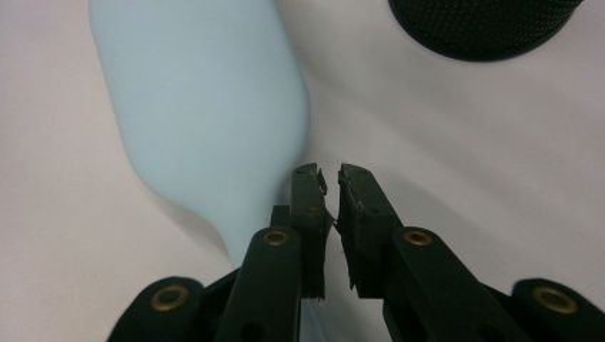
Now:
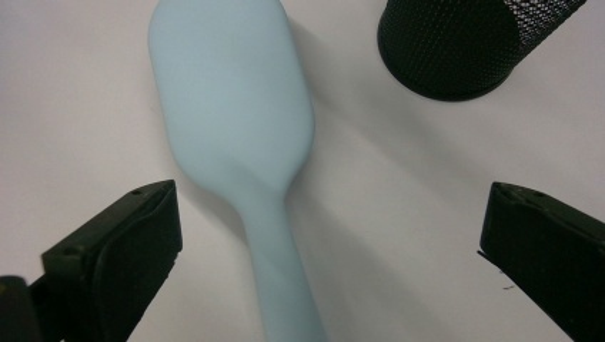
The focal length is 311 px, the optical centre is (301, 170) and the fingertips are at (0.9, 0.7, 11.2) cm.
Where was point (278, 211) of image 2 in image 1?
[265, 220]
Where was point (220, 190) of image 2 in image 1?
[190, 203]
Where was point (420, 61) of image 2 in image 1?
[444, 15]
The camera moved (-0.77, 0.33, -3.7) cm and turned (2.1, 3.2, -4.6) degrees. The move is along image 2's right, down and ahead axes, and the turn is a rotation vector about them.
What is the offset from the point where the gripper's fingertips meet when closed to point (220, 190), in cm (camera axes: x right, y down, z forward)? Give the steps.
In image 1: (190, 203)
Lens distortion: small
Corrected for the turn = (190, 203) rotated by (-2.1, -3.2, 4.6) degrees = (167, 205)
Disparity in x = 167 − 220 = -53 px
Pixels from centre = 167 − 301 = -134 px
Depth = (focal length × move right − pixels from centre × move ahead) ÷ disparity = (311 × (-0.77) − (-134) × (-3.7)) ÷ (-53) = (-239.47 − 495.8) ÷ (-53) = -735.27 ÷ (-53) = 13.9 cm
Right of the camera = (x − centre x) × depth ÷ focal length = (220 − 301) × 13.9 ÷ 311 = -3.6 cm
Down from the camera = (y − centre y) × depth ÷ focal length = (190 − 170) × 13.9 ÷ 311 = 0.9 cm
Offset = (right, down, depth) − fingertips = (-3.6, 0.9, 13.9) − (0.9, 0.7, 11.2) = (-4.5, 0.2, 2.7) cm
Is that point where the fingertips would close? no
